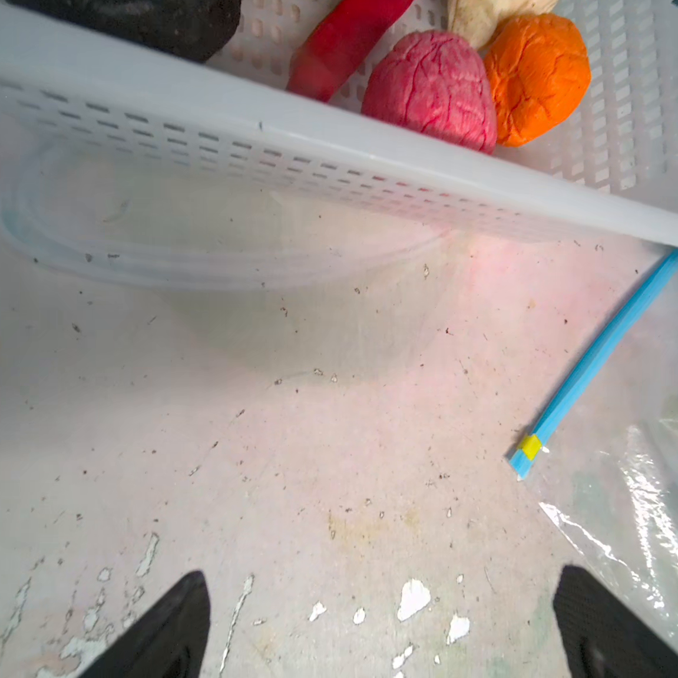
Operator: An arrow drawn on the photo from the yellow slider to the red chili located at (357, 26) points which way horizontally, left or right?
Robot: left
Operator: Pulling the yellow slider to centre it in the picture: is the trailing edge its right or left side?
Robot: right
